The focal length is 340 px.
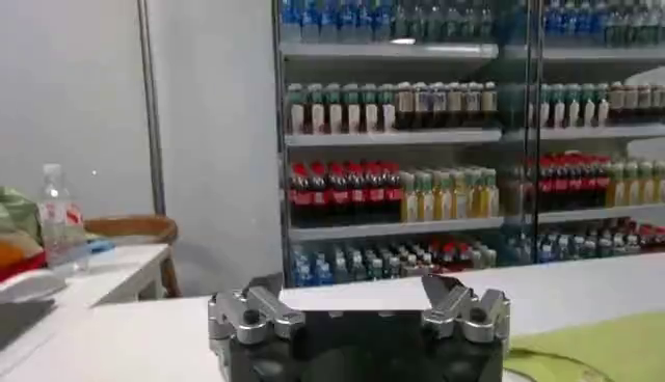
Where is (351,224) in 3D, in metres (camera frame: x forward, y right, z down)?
(1.336, 0.070, 0.115)

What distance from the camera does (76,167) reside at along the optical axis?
5.624ft

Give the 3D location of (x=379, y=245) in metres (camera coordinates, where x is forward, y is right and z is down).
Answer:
(1.576, 0.211, 0.231)

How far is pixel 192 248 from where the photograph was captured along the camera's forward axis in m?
1.827

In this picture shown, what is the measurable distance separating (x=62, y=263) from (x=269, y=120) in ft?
4.072

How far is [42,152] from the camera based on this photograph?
66.46 inches

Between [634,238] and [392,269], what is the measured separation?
118.0 centimetres

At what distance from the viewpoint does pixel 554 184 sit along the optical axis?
1481 mm

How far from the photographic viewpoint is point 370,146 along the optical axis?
1.663 meters

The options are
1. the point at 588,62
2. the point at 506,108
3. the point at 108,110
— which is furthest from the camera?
the point at 108,110

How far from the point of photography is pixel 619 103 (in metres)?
1.518

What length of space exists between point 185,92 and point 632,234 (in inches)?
90.38

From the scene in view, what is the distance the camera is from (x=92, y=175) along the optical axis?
1.727 metres

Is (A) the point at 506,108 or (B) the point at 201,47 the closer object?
(A) the point at 506,108

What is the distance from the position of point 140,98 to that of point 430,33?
141.7 centimetres

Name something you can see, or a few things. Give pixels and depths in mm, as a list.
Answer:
- T-shirt (592, 347): 389 mm
- counter (115, 343): 438 mm

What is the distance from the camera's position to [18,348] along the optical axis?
435 millimetres

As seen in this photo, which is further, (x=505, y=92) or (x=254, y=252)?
(x=254, y=252)
